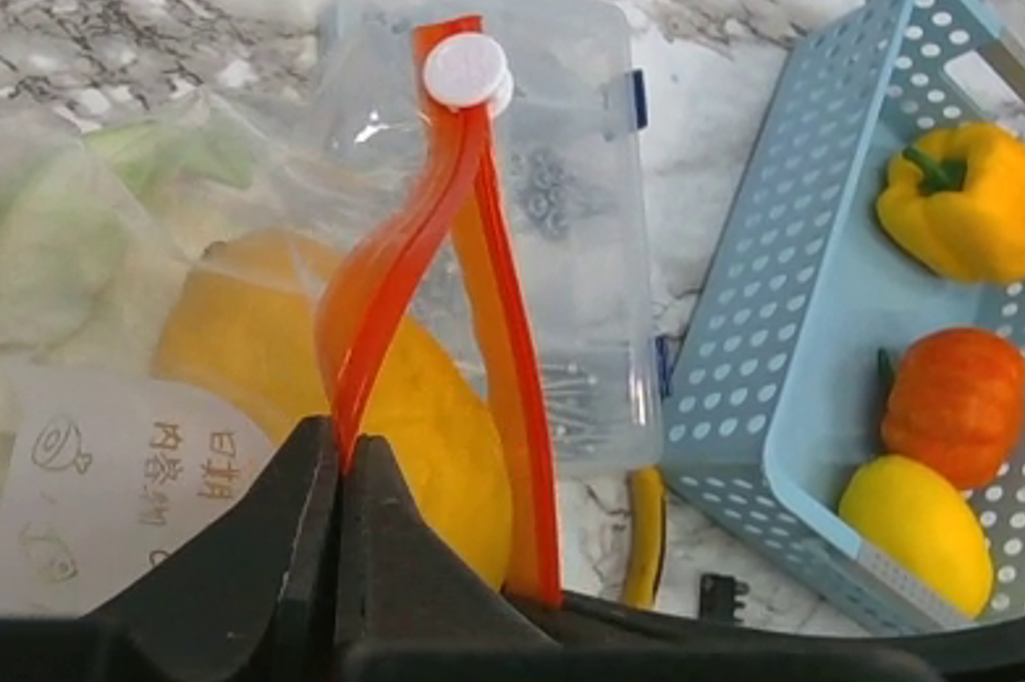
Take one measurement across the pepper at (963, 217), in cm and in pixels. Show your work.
Actual size: about 8.3 cm
Opposite edges: (963, 124), (963, 279)
Size in the image = 279 - 124 = 155 px
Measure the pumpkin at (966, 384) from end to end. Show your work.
Actual size: about 7.4 cm
Opposite edges: (926, 465), (992, 333)
Size in the image = sqrt((992 - 926)^2 + (465 - 333)^2) = 148 px
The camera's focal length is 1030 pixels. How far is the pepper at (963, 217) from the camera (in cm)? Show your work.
Depth = focal length * actual size / size in the image = 1030 * 8.3 / 155 = 55.2 cm
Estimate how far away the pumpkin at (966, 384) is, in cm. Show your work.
Depth = focal length * actual size / size in the image = 1030 * 7.4 / 148 = 51.5 cm
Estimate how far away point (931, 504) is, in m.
0.482
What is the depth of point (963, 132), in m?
0.545
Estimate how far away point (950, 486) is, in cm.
49.3
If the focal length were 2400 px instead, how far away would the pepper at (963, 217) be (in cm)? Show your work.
Depth = focal length * actual size / size in the image = 2400 * 8.3 / 155 = 128.5 cm
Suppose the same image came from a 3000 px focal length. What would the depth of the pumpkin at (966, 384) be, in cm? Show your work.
Depth = focal length * actual size / size in the image = 3000 * 7.4 / 148 = 150.0 cm
